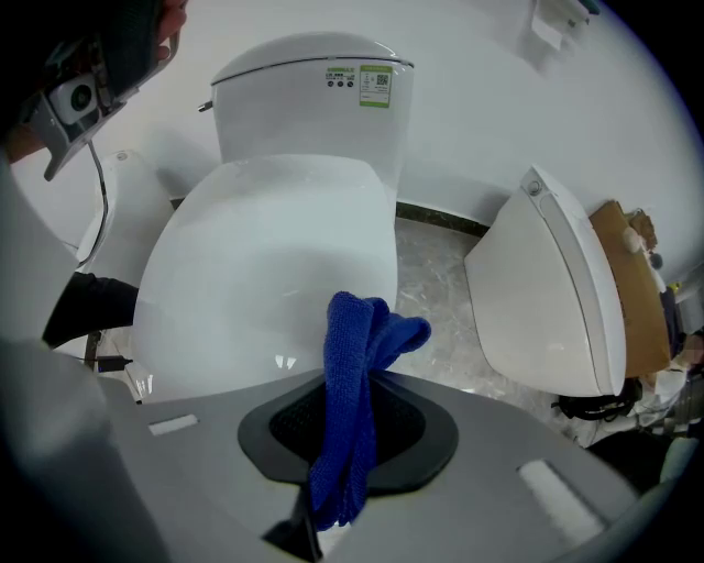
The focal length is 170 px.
I'm trying to tell which is farther from the camera, the spot at (498, 329) or the spot at (355, 407).
spot at (498, 329)
I'm trying to tell which is farther from the camera, the spot at (462, 205) or the spot at (426, 144).
spot at (462, 205)
I'm trying to tell which is farther from the camera, the spot at (426, 190) or the spot at (359, 163).
spot at (426, 190)
How far away does the spot at (480, 331) sit from the point where this was shot? (in cm) A rough figure will do.
57
